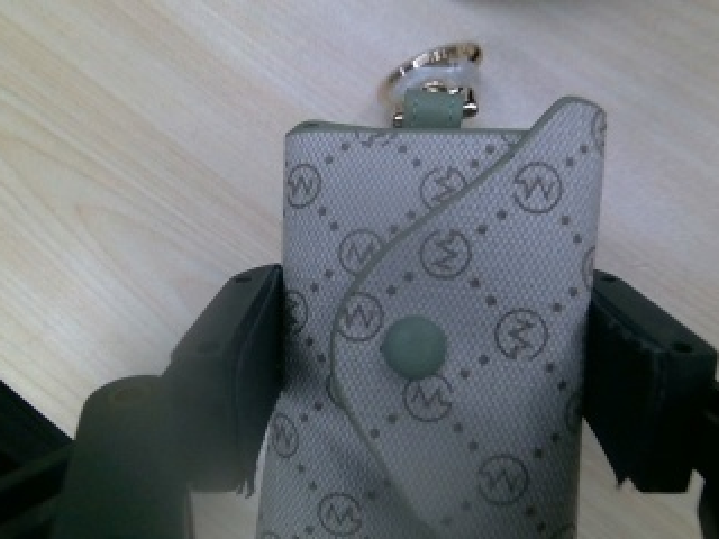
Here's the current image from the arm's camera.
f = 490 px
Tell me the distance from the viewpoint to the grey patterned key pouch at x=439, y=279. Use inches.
2.8 inches.
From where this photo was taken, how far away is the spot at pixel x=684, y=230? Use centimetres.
13.1 centimetres.
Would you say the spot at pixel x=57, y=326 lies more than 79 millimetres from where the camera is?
Yes.
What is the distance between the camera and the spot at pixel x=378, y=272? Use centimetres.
7.1 centimetres.
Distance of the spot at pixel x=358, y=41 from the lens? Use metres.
0.142 metres.
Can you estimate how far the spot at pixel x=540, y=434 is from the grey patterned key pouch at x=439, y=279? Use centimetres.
2.7 centimetres.
